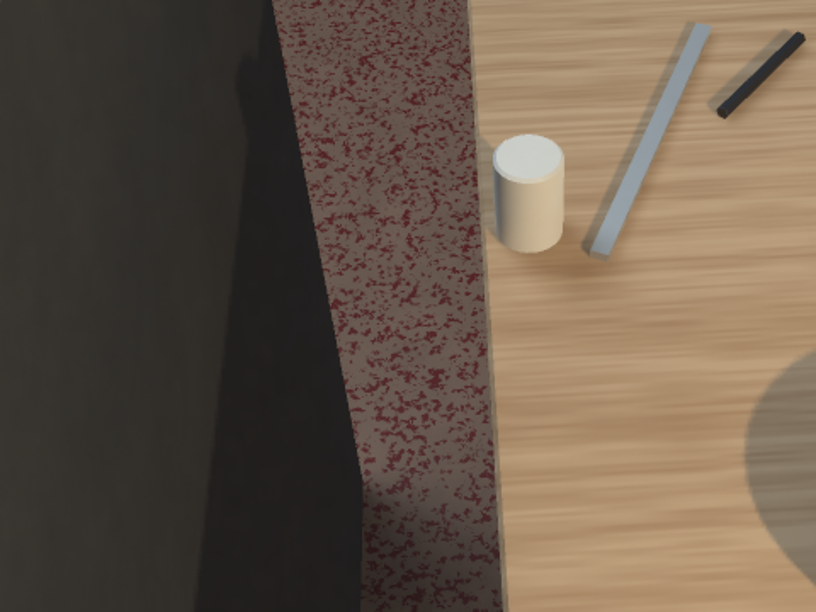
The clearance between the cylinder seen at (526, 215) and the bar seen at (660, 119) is 0.016 m.
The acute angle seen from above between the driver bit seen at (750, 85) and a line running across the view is 49 degrees.
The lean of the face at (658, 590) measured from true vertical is 90 degrees.
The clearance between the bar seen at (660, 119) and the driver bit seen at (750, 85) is 0.019 m.
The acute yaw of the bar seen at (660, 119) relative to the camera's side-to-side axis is 66 degrees.
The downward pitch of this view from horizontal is 49 degrees.
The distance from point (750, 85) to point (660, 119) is 0.051 m.
